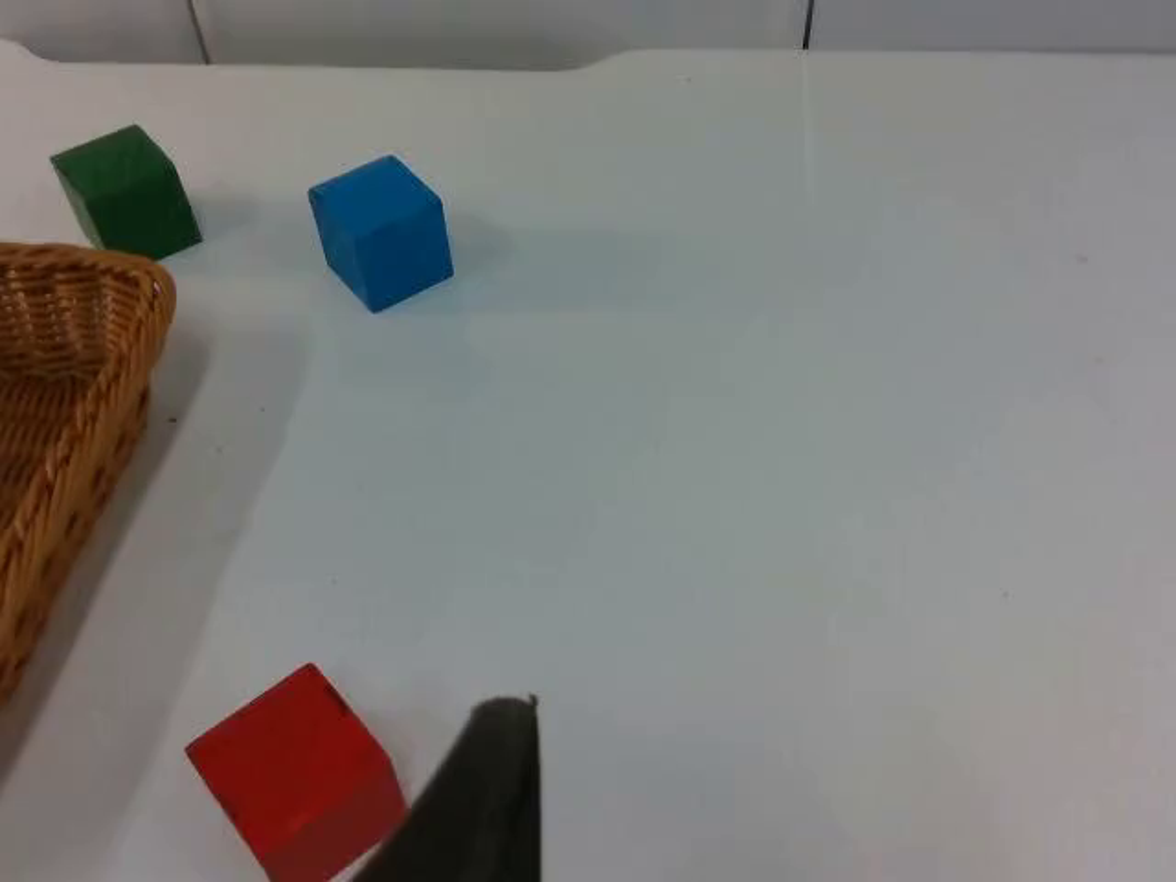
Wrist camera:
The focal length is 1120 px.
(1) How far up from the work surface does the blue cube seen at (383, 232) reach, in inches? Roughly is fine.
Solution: 2 inches
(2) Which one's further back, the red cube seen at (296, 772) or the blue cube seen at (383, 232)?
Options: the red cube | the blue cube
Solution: the blue cube
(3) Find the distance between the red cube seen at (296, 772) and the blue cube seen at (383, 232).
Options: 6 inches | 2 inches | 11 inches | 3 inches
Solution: 11 inches
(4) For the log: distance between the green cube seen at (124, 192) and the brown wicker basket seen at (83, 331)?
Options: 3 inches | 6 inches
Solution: 3 inches
